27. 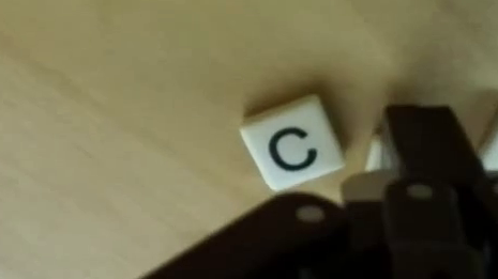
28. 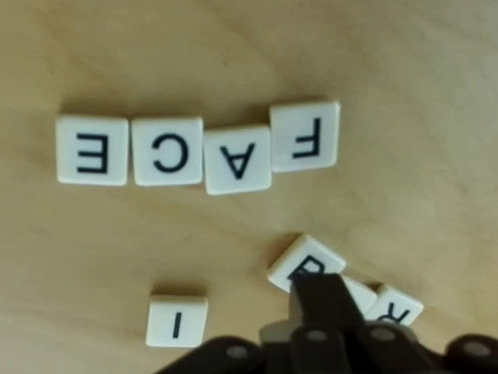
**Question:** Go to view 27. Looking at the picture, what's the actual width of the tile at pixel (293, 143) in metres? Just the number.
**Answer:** 0.019

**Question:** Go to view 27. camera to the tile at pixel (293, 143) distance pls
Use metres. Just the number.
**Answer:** 0.172

